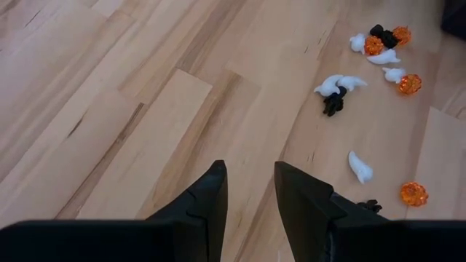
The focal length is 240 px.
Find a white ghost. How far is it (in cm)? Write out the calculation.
Location: (387, 57)
Edges: (368, 59), (395, 55)
Size in pixels = sqrt((395 - 368)^2 + (59 - 55)^2) = 27 px
Real size: about 3.2 cm
Distance from the camera = focal length * real size / size in pixels = 240 * 3.2 / 27 = 28.4 cm
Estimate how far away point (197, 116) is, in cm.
23.5
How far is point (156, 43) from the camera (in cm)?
25.4
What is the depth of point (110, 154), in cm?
21.5
